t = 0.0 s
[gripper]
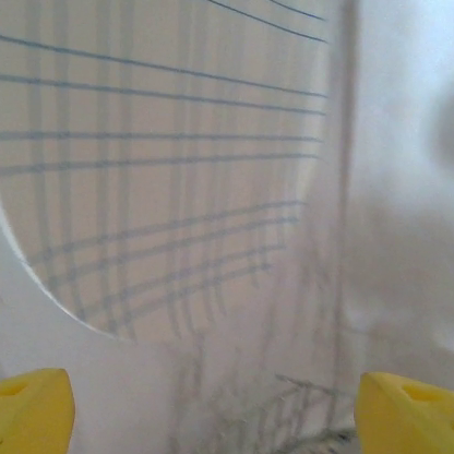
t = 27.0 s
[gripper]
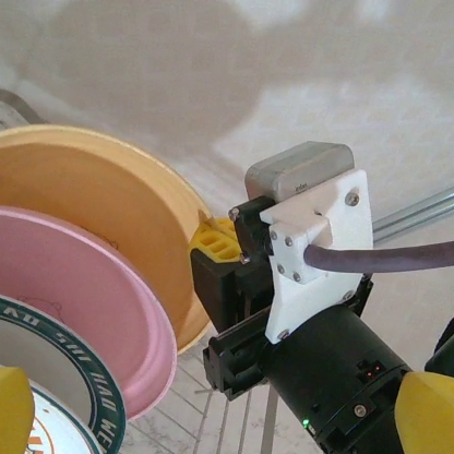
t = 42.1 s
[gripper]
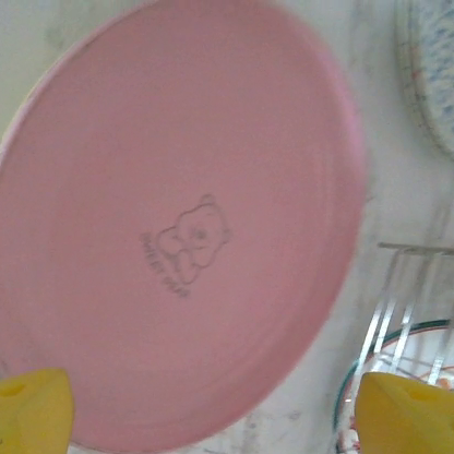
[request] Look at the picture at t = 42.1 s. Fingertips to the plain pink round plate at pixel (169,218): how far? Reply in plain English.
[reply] The straight-line distance between the gripper tips and the plain pink round plate at pixel (169,218) is 10.6 cm.
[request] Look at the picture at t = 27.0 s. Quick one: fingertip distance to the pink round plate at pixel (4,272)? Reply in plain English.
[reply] Measured from the fingertips, the pink round plate at pixel (4,272) is 21.1 cm away.
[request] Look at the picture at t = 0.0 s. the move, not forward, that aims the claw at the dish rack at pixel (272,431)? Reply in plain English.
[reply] Centering the claw on the dish rack at pixel (272,431) means moving it 6.1 cm right and 31.4 cm down.
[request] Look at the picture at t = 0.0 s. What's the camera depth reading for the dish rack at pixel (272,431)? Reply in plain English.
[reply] The dish rack at pixel (272,431) has a depth from the camera of 45.8 cm.
